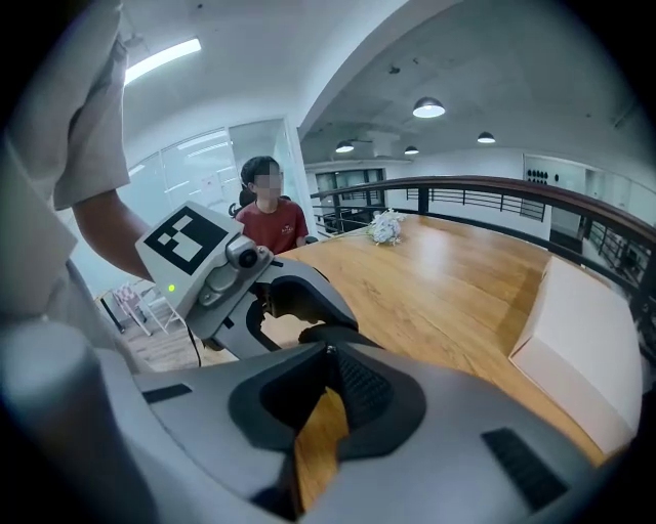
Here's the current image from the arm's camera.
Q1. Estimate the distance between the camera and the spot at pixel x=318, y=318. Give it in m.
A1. 0.163

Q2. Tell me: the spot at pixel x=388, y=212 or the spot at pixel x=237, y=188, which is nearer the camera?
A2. spot at pixel x=388, y=212

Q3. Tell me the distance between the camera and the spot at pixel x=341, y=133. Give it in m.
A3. 3.689

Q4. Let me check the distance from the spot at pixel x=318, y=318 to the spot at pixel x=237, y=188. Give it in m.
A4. 2.668

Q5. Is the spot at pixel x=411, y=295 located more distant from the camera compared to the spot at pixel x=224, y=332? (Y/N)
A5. Y

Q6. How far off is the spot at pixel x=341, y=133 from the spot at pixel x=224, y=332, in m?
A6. 5.324

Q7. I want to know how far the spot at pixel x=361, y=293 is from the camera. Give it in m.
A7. 0.310

